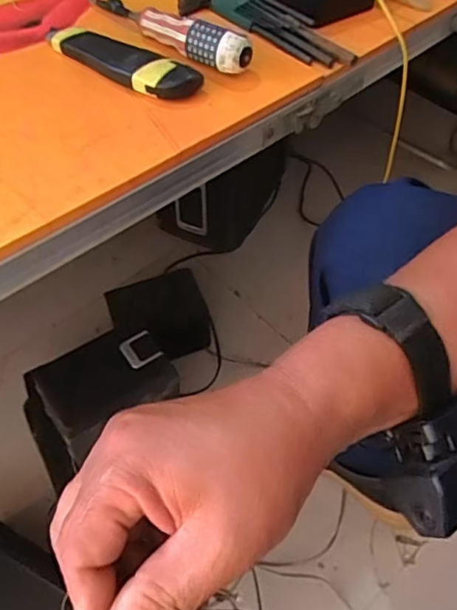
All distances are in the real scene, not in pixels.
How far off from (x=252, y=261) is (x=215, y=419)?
2.619ft

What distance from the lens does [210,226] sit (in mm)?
1028

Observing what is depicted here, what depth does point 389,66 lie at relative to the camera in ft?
1.687

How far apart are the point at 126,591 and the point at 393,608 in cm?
59.6

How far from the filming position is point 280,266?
1.051 meters

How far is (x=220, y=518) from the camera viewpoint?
0.216 m

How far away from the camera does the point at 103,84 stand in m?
0.439

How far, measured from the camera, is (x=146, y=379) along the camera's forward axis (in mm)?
650

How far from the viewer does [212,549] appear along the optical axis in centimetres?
21.5

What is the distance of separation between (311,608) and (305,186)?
73.3 cm

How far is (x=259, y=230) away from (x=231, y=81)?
1.992 ft

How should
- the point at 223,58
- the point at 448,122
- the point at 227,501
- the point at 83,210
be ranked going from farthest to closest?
1. the point at 448,122
2. the point at 223,58
3. the point at 83,210
4. the point at 227,501

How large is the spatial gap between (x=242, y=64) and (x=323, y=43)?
0.083 m

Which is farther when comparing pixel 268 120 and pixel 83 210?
pixel 268 120

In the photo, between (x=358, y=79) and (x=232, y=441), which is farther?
(x=358, y=79)

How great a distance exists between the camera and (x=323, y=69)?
18.08 inches

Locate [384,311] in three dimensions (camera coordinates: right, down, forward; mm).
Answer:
(72, 3, 265)

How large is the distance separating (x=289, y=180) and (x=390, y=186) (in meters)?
0.722

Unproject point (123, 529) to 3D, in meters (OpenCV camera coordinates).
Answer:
(-0.040, 0.086, 0.222)

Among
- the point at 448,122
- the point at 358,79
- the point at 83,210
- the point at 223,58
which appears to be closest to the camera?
the point at 83,210

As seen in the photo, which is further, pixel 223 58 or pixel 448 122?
pixel 448 122

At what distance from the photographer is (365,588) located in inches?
28.36

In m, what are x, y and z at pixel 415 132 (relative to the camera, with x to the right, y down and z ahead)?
(0.393, -0.363, 1.179)
